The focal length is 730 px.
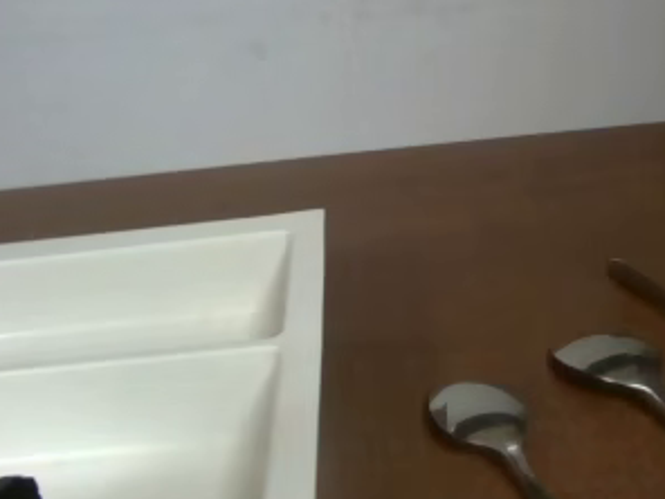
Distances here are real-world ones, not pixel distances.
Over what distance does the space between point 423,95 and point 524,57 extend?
0.088 metres

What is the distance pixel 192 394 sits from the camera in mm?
345

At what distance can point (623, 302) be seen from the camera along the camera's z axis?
1.324 feet

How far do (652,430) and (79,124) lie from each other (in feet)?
1.658

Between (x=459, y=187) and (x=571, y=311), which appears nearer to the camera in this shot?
(x=571, y=311)

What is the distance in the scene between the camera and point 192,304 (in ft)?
1.448

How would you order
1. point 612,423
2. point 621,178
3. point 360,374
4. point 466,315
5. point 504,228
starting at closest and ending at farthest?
point 612,423
point 360,374
point 466,315
point 504,228
point 621,178

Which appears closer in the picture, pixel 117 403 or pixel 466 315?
pixel 117 403

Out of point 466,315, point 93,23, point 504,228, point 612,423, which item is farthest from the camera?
point 93,23

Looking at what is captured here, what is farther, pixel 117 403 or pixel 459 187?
pixel 459 187

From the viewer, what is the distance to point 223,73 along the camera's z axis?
601 mm

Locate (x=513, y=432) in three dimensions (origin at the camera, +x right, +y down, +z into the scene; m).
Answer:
(0.084, 0.084, 0.331)

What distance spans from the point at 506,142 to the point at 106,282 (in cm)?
34.7

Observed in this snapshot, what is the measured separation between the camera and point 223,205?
57.3 cm

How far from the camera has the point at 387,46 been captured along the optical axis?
1.923ft

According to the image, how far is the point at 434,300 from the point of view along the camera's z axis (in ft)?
1.411

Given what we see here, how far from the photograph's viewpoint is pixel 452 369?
1.230 ft

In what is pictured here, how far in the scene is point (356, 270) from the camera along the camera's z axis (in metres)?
0.468

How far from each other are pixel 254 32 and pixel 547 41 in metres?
0.235

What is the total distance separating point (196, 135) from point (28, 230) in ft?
0.502

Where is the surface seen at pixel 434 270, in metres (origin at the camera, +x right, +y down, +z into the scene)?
(0.065, 0.013, 0.456)

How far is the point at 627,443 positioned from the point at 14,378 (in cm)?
28.1

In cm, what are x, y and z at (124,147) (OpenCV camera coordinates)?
(-17.6, -8.7, 63.6)
